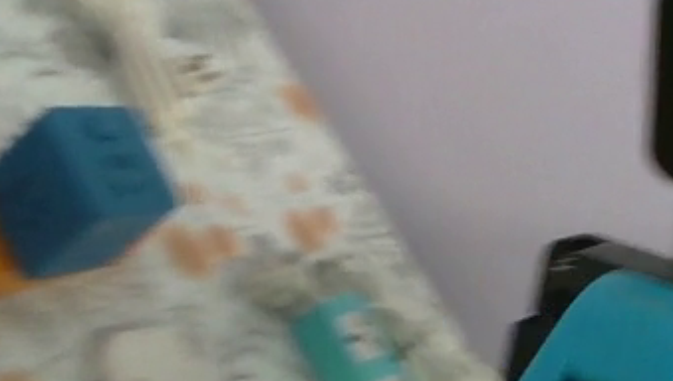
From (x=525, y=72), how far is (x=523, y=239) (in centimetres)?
15.5

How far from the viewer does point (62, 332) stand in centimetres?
44.1

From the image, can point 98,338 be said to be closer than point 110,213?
No

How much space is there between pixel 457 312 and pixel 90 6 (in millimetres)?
448

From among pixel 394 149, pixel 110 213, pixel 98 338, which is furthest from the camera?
pixel 394 149

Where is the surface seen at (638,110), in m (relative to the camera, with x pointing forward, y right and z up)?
(0.750, 0.265, 0.071)

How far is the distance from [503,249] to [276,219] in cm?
25.5

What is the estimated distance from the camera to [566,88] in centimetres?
77.5

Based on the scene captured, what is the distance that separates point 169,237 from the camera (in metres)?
0.550

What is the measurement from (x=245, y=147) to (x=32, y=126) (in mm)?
313

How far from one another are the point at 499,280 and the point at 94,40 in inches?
17.07

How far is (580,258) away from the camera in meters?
0.172

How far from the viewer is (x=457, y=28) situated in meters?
0.815

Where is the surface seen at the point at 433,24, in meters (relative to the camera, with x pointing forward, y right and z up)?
(0.826, 0.094, 0.161)

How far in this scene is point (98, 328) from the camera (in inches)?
18.16

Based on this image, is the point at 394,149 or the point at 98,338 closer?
the point at 98,338

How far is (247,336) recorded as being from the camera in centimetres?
55.6

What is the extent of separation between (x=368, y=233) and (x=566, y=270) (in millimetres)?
598

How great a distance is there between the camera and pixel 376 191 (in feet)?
2.835

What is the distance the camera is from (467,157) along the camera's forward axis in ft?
2.696

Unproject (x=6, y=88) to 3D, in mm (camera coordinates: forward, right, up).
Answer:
(510, -197, 61)

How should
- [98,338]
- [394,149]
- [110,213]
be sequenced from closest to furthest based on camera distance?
[110,213], [98,338], [394,149]

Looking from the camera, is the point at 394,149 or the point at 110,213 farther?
the point at 394,149
